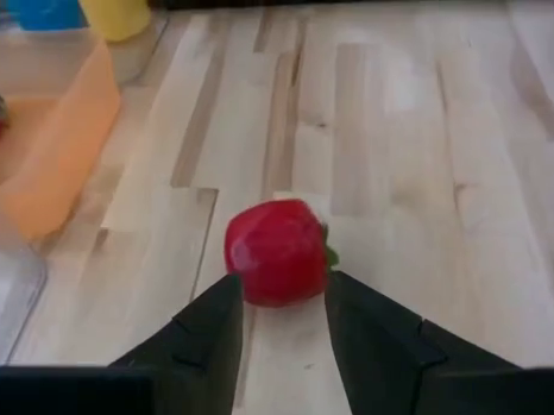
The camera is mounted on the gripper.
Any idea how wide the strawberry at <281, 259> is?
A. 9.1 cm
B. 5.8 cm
B
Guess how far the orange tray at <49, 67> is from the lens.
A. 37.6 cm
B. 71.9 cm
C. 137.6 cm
A
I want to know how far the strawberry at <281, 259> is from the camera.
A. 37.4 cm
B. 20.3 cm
B
